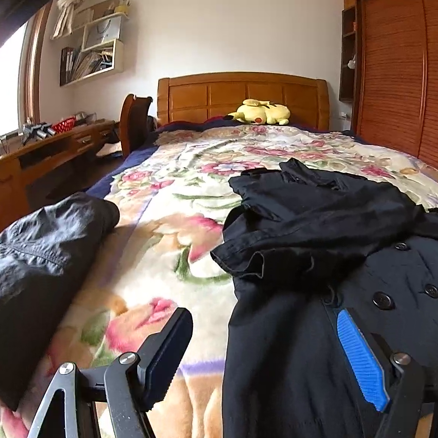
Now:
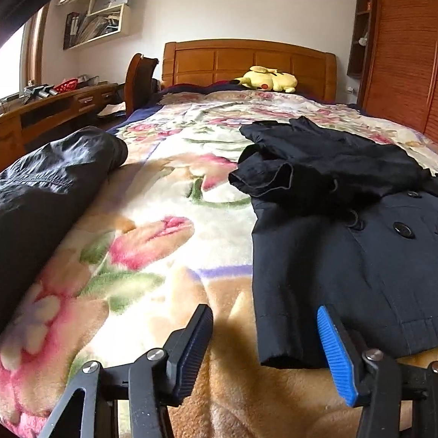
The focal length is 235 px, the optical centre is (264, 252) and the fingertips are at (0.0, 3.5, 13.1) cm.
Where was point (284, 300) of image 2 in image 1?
[245, 406]
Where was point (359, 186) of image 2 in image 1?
[341, 252]
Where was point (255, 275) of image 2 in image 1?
[225, 378]
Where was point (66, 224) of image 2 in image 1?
[66, 300]
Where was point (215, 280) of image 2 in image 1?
[193, 377]
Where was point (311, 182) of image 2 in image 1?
[286, 265]
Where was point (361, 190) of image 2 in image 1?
[343, 256]
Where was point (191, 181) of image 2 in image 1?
[178, 252]
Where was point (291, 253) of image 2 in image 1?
[262, 347]
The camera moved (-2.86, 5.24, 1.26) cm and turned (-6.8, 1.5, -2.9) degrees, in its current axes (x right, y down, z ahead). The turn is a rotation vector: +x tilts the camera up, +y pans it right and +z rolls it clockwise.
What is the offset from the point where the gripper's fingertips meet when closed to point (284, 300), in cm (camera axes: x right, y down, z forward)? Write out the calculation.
Same point in image 1: (245, 406)
Lens distortion: too large to triangulate
Depth: about 11.7 cm
Right of the camera = (x - centre x) * depth / focal length = (284 - 264) * 11.7 / 235 = 1.0 cm
Down from the camera = (y - centre y) * depth / focal length = (300 - 252) * 11.7 / 235 = 2.4 cm
Offset = (right, down, depth) - fingertips = (1.0, 2.4, 11.7) - (0.0, 3.5, 13.1) = (1.0, -1.1, -1.4) cm
Would closing now pinch that exact spot? maybe
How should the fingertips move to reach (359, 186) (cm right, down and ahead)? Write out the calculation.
Same point in image 1: (341, 252)
Lens distortion: too large to triangulate
Depth: about 26.0 cm
Right of the camera: about 11.5 cm
Down from the camera: about -8.1 cm
Offset = (right, down, depth) - fingertips = (11.5, -8.1, 26.0) - (0.0, 3.5, 13.1) = (11.5, -11.6, 12.9) cm
Would closing now pinch that exact spot? no
